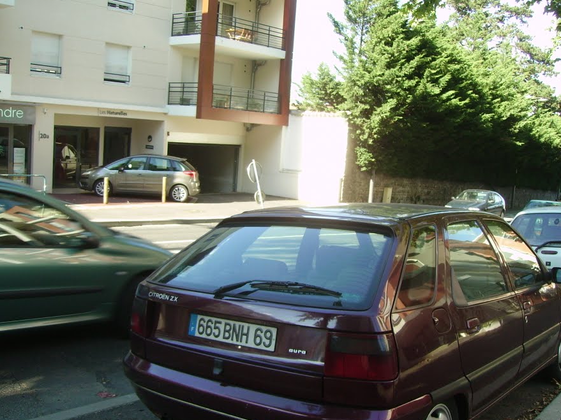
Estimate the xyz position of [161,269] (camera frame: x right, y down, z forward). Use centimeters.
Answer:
(-74, 37, 393)

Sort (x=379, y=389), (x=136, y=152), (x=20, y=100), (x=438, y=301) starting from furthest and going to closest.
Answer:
(x=136, y=152) → (x=20, y=100) → (x=438, y=301) → (x=379, y=389)

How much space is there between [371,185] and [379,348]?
93.5 ft

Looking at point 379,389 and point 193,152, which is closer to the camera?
point 379,389

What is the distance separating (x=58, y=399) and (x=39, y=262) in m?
1.28

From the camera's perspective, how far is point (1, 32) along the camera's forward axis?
21.9 meters

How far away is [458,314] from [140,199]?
20.8 meters

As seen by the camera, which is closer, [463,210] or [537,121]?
[463,210]

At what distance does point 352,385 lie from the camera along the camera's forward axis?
292cm

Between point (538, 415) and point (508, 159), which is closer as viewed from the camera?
point (538, 415)

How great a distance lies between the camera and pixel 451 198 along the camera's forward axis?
3944 cm

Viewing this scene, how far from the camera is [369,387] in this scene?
9.55 feet

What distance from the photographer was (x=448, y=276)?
12.0ft

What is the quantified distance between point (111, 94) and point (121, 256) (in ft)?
66.8

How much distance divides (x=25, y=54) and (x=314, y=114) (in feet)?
42.6

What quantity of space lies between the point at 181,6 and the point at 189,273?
2525 cm

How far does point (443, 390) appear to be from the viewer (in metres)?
3.35

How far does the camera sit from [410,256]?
3406 mm

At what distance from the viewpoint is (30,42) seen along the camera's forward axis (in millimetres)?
22651

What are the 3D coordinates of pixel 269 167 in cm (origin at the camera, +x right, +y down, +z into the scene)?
(-56, -207, 3080)

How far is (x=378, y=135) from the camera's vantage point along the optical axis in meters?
29.2

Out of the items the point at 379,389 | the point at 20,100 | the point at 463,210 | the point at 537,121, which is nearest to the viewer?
the point at 379,389

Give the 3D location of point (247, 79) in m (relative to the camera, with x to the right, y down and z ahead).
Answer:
(-1.59, -6.26, 30.10)
